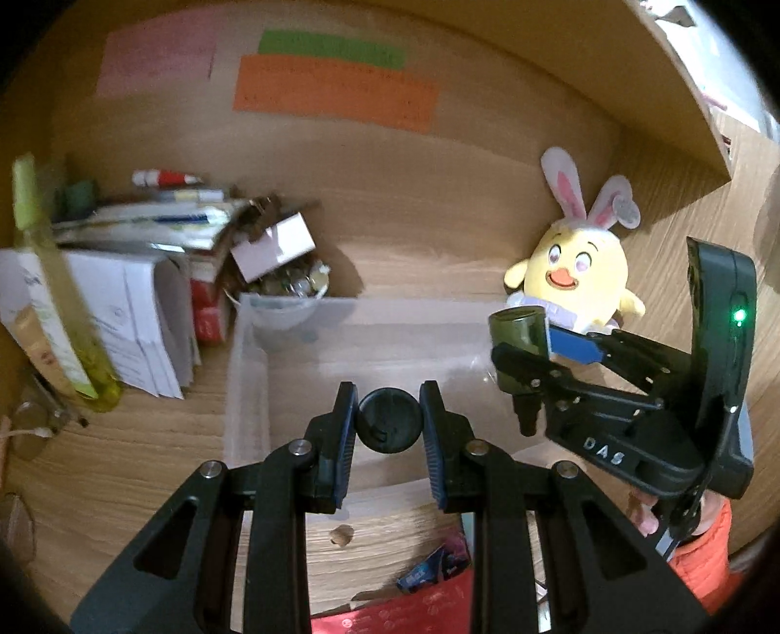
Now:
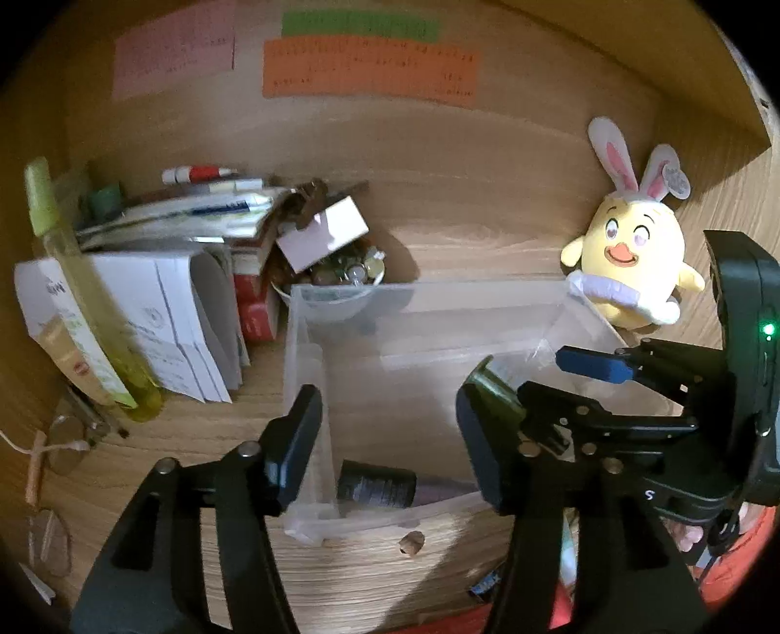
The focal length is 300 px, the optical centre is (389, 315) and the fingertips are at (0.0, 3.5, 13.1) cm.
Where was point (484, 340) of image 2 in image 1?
[421, 354]
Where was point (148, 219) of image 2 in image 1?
[118, 221]
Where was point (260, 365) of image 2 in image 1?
[210, 365]
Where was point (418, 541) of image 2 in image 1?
[347, 534]
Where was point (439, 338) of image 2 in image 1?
[378, 350]
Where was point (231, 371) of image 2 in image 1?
[183, 369]
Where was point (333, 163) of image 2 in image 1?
[290, 178]
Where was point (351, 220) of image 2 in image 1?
[300, 236]
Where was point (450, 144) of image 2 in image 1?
[403, 168]
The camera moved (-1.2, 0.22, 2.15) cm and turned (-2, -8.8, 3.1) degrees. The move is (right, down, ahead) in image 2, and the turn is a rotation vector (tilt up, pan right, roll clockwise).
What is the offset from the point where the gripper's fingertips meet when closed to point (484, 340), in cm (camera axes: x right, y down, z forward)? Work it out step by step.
Same point in image 1: (421, 354)
Lens distortion: too large to triangulate
Depth ≈ 28.1 cm
Right of the camera ≈ 9.2 cm
Down from the camera ≈ 2.4 cm
From the fingertips = (right, down, depth) − fingertips = (9.2, 2.4, 28.1) − (0.0, 3.5, 13.1) = (9.2, -1.1, 15.0) cm
Would closing now pinch that exact spot? no
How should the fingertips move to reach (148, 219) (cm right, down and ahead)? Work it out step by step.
Same point in image 1: (118, 221)
Lens distortion: too large to triangulate
Depth ≈ 15.8 cm
Right of the camera ≈ -17.6 cm
Down from the camera ≈ -7.0 cm
From the fingertips = (right, down, depth) − fingertips = (-17.6, -7.0, 15.8) − (0.0, 3.5, 13.1) = (-17.6, -10.5, 2.7) cm
Would closing now pinch that exact spot? no
